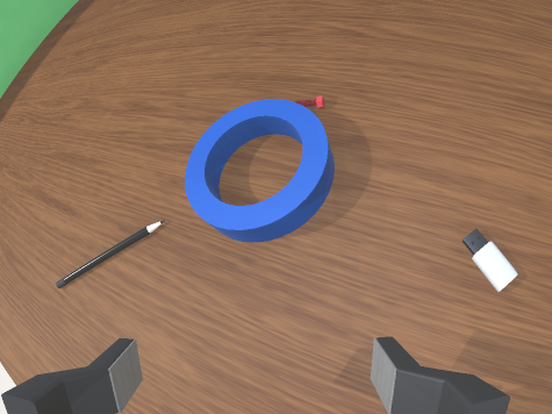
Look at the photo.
Q: Looking at the fingertips, which is closer: pixel (296, 58) or the pen?
A: pen
Q: Identify whether the plug located at (489, 259) is left or right of the gripper in the image.
A: right
Q: how far is the roll of tape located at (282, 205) off the gripper centerline, left or right in centimetres?
A: 1.6 to the right
Q: How should I move, left or right, to get my gripper in line with the bolt?
A: right
Q: in my own camera frame should I move up or down so I'm pointing straight at the plug located at (489, 259)
A: up
Q: Give me the in-plane correction for aiming the gripper at pixel (284, 38). Use centimetres.
A: 2.0 to the right; 23.7 up
Q: Sideways distance, fingertips to pixel (480, 80) in centimetres?
A: 17.8 to the right
